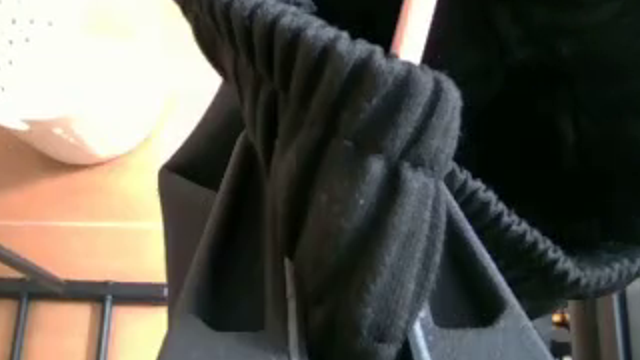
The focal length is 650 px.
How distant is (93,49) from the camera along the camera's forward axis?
4.917ft

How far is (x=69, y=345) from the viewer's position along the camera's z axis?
123.5 centimetres

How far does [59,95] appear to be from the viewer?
146.5 cm

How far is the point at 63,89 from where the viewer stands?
1.474 metres

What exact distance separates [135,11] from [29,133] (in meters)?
0.375

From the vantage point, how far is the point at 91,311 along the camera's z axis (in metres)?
1.255

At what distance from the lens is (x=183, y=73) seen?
1.397 m

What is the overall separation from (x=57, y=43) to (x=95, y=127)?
42.7cm

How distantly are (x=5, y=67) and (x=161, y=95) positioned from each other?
0.363 meters

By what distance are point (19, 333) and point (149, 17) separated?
688 mm

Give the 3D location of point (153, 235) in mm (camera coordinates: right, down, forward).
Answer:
(-341, 110, 1308)

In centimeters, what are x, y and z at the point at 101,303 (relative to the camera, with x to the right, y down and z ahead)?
(-43.1, 24.1, 125.7)

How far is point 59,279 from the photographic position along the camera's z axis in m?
1.186

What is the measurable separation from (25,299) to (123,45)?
0.597 metres

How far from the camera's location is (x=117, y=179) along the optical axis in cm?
134.1

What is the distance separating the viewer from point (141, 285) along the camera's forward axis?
1256mm

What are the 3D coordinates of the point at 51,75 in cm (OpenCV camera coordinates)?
(-62.8, -24.6, 146.8)
